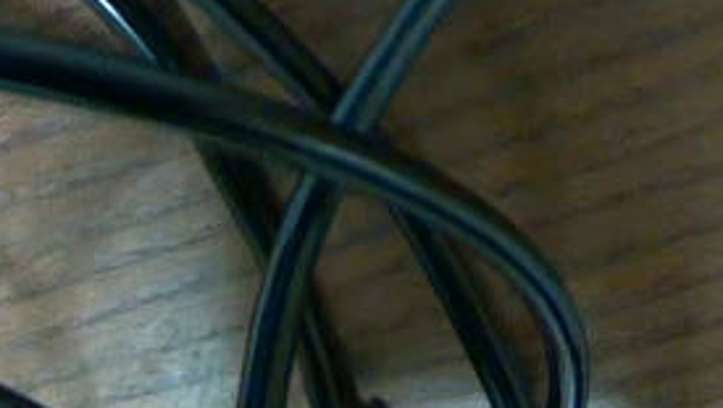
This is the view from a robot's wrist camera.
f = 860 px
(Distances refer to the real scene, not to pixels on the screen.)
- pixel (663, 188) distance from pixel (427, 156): 0.026 m
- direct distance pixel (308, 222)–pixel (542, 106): 0.028 m
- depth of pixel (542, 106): 0.092 m
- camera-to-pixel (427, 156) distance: 0.095 m
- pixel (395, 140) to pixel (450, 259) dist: 0.014 m
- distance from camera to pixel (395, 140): 0.095 m
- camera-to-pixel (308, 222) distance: 0.093 m
